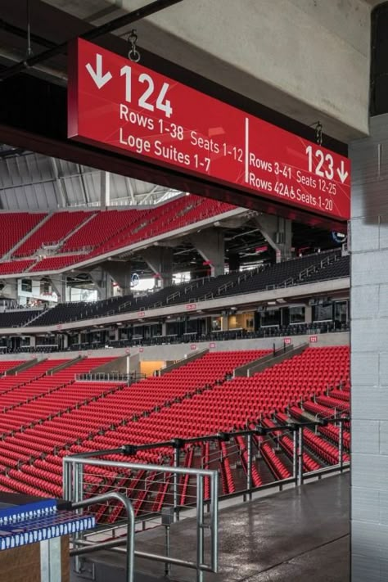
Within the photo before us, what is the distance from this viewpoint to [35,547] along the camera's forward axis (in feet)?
8.73

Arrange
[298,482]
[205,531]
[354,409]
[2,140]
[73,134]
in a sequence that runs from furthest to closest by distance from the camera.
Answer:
[298,482] → [205,531] → [354,409] → [2,140] → [73,134]

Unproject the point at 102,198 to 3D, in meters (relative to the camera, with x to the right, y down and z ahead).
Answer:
(-7.15, -7.25, 51.00)

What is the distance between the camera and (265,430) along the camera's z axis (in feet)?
25.6

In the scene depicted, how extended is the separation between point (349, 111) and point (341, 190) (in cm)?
58

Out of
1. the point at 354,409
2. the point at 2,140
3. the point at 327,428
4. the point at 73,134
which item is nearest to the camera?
the point at 73,134

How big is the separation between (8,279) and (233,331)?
2433 cm

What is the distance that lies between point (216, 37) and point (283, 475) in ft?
26.5

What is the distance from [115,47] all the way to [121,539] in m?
3.41

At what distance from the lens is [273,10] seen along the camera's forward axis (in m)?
4.23

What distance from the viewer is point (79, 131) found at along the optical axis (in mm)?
3123

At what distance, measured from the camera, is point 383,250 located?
492cm

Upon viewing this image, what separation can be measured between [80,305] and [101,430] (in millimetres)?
26858

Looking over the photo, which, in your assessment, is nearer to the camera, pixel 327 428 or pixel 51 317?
pixel 327 428

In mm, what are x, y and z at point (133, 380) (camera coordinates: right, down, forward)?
(-2804, 4159, 30328)

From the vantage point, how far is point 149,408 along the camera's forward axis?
2173 cm

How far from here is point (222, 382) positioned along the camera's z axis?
2341cm

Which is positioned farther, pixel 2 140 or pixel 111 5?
pixel 2 140

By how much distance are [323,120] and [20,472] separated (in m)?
14.5

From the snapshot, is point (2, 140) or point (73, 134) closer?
point (73, 134)

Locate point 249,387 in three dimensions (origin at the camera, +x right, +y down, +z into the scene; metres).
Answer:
(1.76, 3.08, 20.77)

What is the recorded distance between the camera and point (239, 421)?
16.3 m

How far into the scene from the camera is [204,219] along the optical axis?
106 feet
